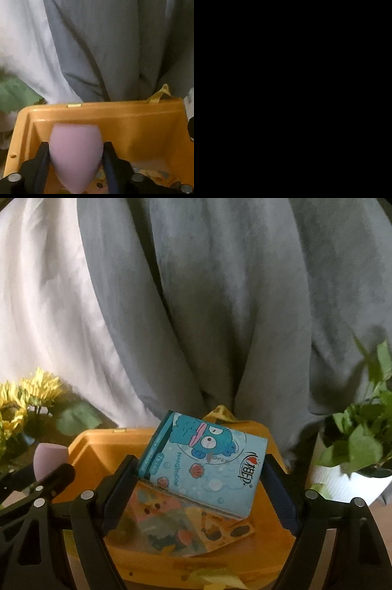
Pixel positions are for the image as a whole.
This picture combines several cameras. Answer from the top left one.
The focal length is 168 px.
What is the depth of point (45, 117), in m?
0.234
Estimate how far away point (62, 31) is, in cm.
29.1
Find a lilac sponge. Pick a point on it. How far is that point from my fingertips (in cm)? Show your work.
Where the fingertips would meet: pixel (75, 146), depth ≈ 13.1 cm
Lilac sponge: pixel (76, 158), depth ≈ 9.6 cm
Forward = object depth - fingertip depth = 9.6 - 13.1 = -3.5 cm
Right of the fingertips ≈ 0.0 cm
Down from the fingertips ≈ -0.2 cm
Straight-line distance = √(forward² + right² + down²) = √((-3.5)² + 0.0² + (-0.2)²) = 3.5 cm
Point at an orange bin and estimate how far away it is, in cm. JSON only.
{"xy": [132, 120], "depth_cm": 25.2}
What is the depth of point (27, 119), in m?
0.218
